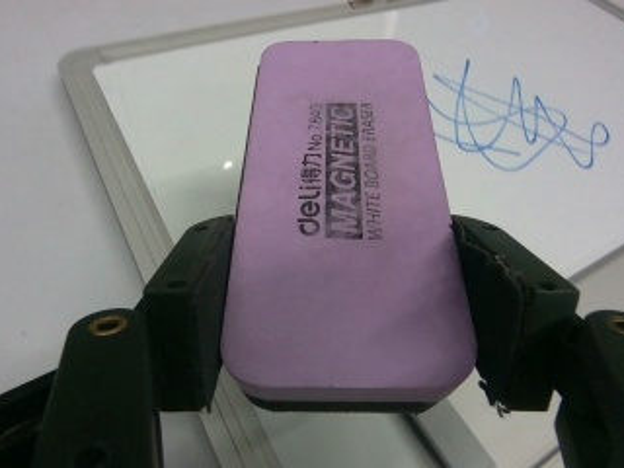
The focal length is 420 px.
[INFO] pixel (x=28, y=65)–pixel (x=507, y=147) distance (millimeters): 290
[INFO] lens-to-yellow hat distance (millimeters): no yellow hat visible
[INFO] pixel (x=242, y=139) distance to camera (millimeters): 224
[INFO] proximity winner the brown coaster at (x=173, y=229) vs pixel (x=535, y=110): no brown coaster in this image
[INFO] scribble pixel: (x=517, y=121)
